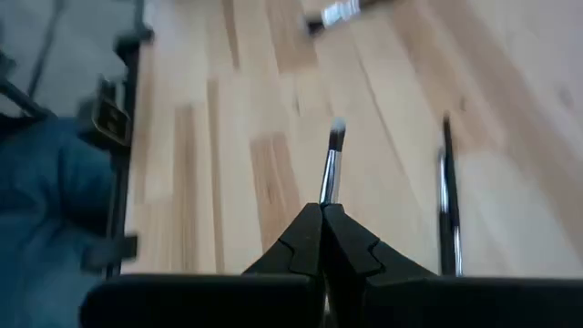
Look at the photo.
Please tell me the depth of pixel (495, 97) as seen from the camera.
26.4 centimetres
Please tell me the depth of pixel (261, 128) as seen from the camera.
30.9 centimetres
Please tell me the depth of pixel (270, 216) as seen from the camera.
26.7 centimetres
Please tell me the depth of pixel (457, 35) as seen from the camera.
30.1 centimetres
